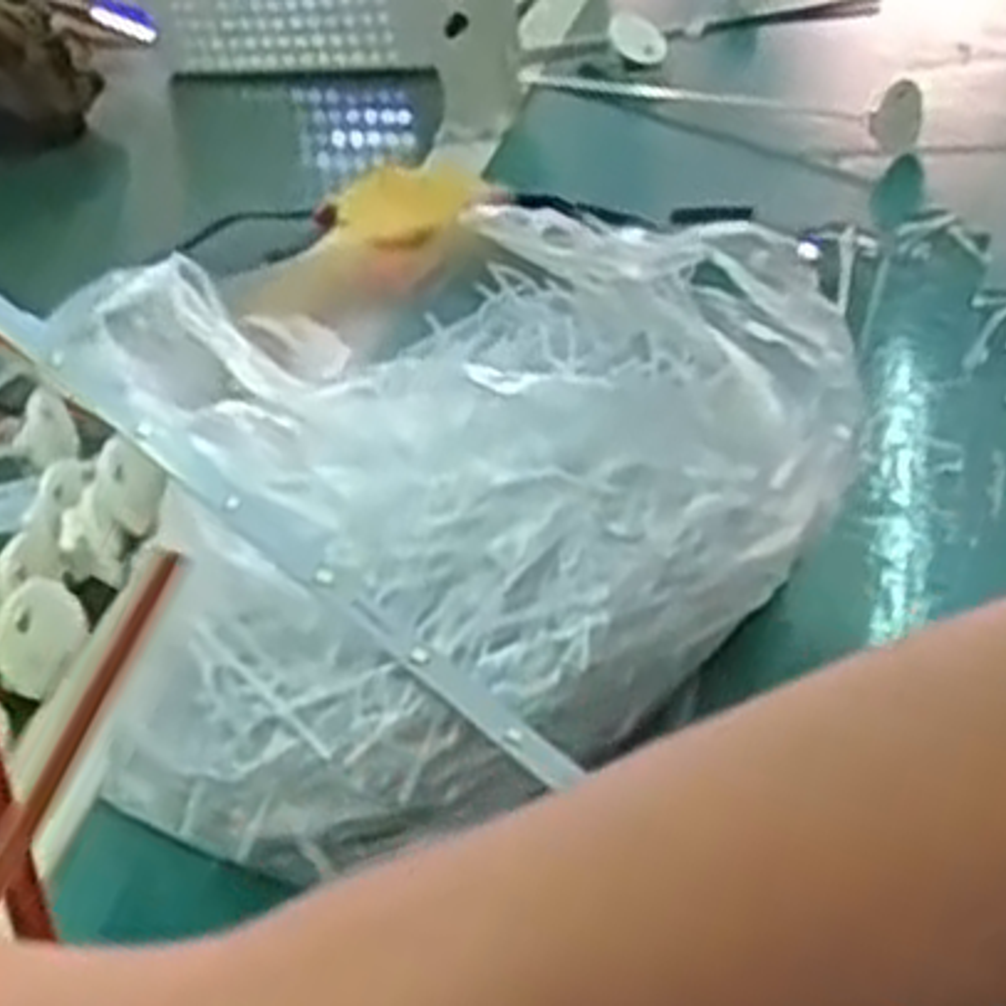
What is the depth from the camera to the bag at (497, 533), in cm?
55.5
